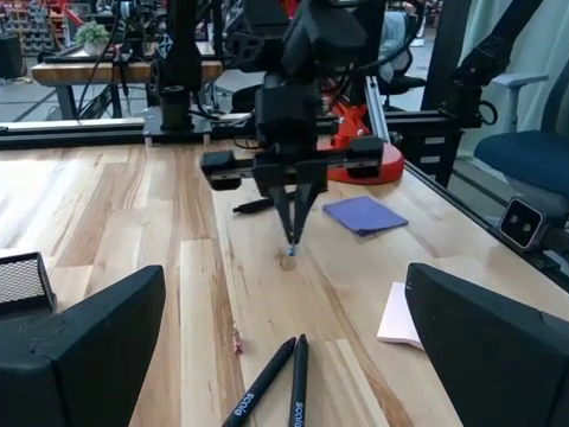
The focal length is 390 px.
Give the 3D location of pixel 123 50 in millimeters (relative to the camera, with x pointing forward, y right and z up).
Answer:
(1633, -705, 715)

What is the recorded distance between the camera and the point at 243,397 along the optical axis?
259 mm

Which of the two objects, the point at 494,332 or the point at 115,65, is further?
the point at 115,65

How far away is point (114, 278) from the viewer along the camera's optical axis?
0.367m

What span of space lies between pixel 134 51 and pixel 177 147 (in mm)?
1207

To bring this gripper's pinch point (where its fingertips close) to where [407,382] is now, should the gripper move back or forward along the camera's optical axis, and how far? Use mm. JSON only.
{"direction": "forward", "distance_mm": 174}

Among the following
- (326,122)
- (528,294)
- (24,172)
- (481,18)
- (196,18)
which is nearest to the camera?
(528,294)

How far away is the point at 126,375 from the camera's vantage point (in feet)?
0.259

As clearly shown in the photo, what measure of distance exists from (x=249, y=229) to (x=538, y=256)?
31.5 centimetres

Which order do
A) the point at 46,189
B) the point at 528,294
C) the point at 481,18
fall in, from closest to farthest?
the point at 528,294
the point at 46,189
the point at 481,18

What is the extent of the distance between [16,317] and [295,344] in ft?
0.791

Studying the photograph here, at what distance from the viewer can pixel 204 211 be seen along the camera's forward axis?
1.613 ft

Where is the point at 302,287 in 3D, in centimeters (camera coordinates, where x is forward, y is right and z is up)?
(37.1, 1.7, -7.1)

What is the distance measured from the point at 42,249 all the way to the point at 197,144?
371 mm

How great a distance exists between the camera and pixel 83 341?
6.2 cm

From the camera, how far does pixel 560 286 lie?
394mm

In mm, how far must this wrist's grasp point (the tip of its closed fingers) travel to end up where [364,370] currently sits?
213

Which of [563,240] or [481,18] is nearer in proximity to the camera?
[563,240]

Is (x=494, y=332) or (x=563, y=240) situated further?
(x=563, y=240)

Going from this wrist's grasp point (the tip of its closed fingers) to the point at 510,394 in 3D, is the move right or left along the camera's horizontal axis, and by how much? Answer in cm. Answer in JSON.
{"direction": "right", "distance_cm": 4.0}

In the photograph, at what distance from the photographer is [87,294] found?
344mm

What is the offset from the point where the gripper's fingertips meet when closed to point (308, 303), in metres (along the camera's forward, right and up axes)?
(0.243, 0.019, -0.062)

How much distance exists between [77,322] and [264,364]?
0.797 feet

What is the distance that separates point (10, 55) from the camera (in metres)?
4.356

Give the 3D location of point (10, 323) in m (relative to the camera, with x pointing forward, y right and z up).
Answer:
(0.305, -0.232, -0.093)

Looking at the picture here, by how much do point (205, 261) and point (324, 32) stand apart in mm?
254

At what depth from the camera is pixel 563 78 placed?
6.317 ft
